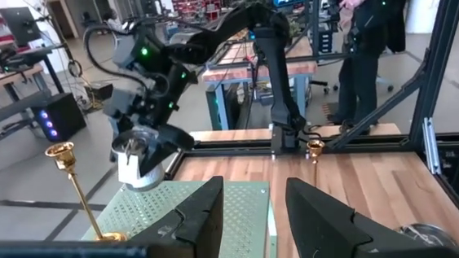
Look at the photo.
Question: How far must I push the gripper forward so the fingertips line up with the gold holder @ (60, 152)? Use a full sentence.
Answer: In the gripper's forward direction, the gap from the tips to the gold holder @ (60, 152) measures 208 millimeters.

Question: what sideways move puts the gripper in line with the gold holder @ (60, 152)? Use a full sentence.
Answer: Lining my fingers up with the gold holder @ (60, 152) takes a sideways move of 224 millimeters left.

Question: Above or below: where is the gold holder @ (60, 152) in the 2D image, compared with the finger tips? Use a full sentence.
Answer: The gold holder @ (60, 152) appears above the finger tips in the 2D image.

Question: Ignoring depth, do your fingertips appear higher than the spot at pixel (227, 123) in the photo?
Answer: No.

